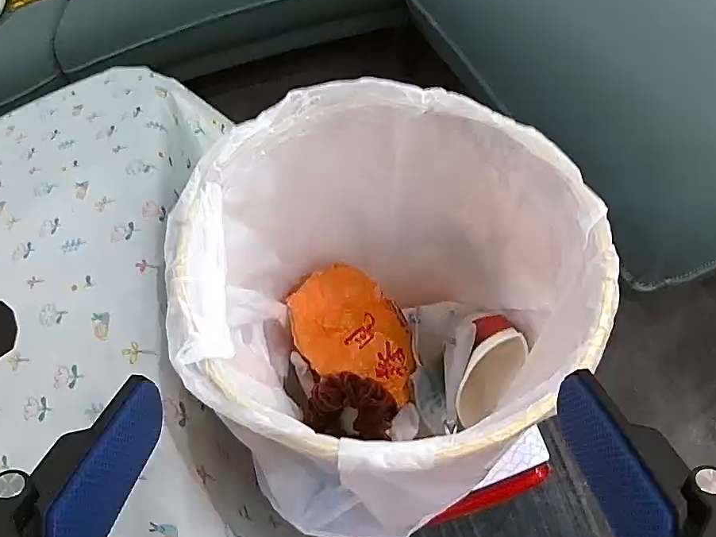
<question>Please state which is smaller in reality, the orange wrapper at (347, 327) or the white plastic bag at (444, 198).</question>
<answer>The orange wrapper</answer>
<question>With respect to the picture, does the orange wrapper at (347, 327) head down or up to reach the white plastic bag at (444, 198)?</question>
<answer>Up</answer>
